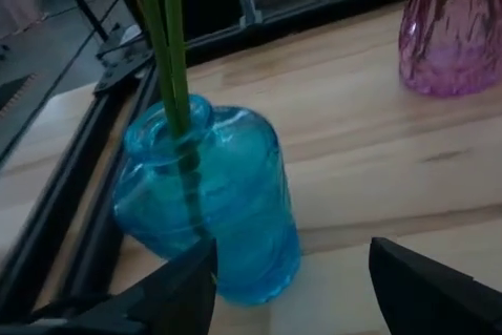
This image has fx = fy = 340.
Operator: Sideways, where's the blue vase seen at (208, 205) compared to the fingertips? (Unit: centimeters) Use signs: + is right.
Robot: -2.9
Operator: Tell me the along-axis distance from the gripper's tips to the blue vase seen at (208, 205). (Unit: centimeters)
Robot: 1.0
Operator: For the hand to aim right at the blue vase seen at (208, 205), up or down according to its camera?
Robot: up
